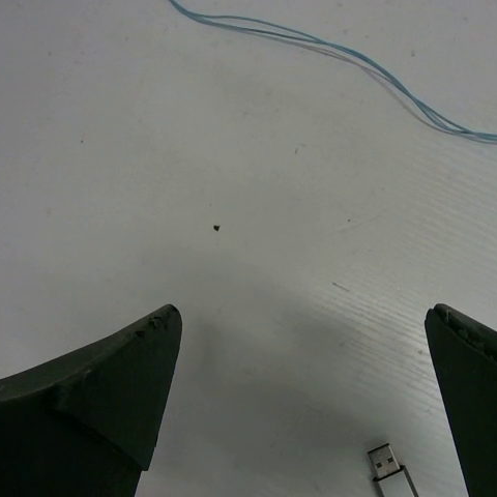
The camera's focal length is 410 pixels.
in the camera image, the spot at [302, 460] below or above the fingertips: Below.
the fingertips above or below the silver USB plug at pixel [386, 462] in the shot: Above.
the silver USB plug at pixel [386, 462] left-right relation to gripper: Right.
